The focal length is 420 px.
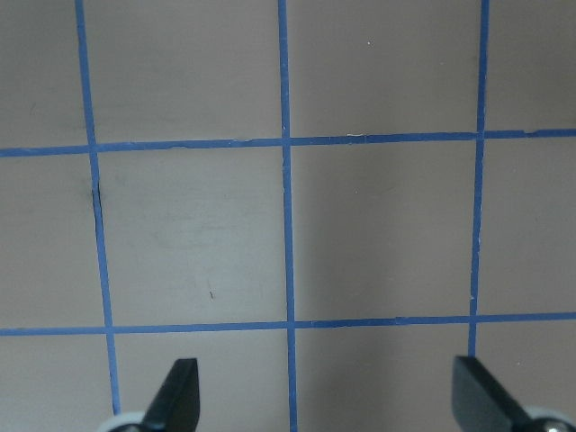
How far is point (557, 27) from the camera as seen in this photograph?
1.622 feet

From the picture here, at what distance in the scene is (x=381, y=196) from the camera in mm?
524

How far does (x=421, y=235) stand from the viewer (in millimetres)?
531

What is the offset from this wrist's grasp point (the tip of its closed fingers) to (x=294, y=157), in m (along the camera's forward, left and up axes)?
(0.357, 0.008, 0.130)

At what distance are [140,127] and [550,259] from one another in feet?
1.789

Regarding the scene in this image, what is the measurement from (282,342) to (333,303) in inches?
3.38

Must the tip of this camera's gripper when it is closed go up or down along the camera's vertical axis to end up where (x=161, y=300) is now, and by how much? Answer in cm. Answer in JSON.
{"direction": "down", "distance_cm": 5.2}

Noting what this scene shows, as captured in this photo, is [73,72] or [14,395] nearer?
[73,72]

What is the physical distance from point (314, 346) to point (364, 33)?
398 millimetres

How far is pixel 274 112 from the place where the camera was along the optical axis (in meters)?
0.510

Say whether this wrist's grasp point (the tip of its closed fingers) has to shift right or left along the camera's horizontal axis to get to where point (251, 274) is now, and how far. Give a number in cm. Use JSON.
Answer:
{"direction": "left", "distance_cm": 6.4}

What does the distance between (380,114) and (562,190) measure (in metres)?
0.251

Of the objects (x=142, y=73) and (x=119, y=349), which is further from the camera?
(x=119, y=349)

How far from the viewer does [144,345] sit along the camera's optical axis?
1.815 ft

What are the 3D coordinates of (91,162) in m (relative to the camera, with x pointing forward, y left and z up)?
(0.519, 0.250, 0.066)

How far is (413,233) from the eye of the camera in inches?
20.89

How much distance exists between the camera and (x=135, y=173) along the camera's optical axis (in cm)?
52.1

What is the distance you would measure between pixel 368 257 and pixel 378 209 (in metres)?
0.064

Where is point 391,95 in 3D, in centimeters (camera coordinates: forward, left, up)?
(50.6, -12.2, 14.5)

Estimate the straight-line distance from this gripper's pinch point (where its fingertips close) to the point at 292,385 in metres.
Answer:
0.435

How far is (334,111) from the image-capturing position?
0.509 meters

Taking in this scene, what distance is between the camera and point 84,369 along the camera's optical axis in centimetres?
55.8

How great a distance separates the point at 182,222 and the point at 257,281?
122 millimetres

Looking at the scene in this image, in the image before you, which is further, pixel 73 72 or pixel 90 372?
pixel 90 372

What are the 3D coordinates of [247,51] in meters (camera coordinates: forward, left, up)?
(0.499, 0.054, 0.196)
